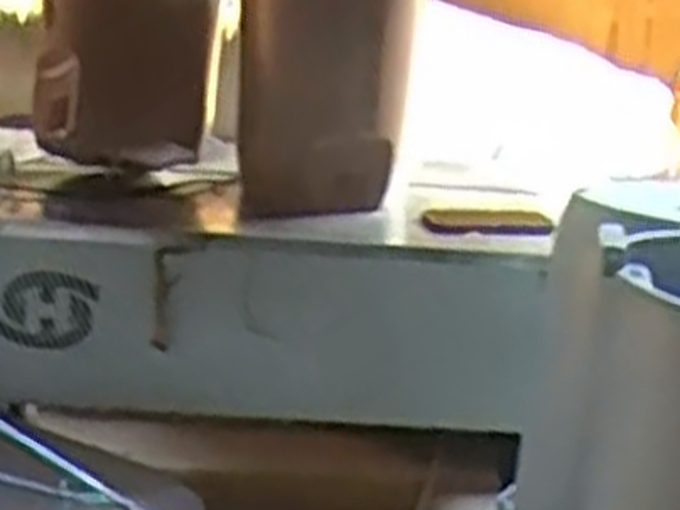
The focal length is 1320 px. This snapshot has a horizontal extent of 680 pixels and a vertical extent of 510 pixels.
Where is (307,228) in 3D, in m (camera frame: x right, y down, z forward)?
(-0.042, -0.034, 1.724)

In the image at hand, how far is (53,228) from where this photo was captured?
1.686 meters

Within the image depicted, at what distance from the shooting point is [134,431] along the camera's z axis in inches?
74.38

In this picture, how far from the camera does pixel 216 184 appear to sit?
191.8 cm

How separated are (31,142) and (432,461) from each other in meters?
0.768

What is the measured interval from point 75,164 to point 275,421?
1.550 ft

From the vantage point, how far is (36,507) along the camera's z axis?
163.5cm

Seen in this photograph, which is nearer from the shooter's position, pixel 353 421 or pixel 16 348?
pixel 16 348

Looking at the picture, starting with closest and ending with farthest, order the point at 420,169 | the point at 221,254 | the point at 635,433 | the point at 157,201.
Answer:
the point at 635,433
the point at 221,254
the point at 157,201
the point at 420,169

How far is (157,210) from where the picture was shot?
1786 mm

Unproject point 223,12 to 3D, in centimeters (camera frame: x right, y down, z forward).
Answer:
(-15.9, -33.1, 181.4)

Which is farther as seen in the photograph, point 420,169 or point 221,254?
point 420,169

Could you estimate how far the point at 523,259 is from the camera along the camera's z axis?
1856mm

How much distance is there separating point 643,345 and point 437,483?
1.170 meters

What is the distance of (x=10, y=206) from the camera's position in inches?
71.87

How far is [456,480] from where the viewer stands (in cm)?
204.9

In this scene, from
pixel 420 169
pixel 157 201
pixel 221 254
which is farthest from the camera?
pixel 420 169

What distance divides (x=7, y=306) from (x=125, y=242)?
7.63 inches

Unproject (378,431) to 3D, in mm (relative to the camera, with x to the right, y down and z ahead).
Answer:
(59, 269, 2003)

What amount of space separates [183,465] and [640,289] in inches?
45.54

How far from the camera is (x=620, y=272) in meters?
0.899

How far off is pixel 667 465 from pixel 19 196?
115.6cm

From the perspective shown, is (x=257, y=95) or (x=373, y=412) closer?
(x=257, y=95)
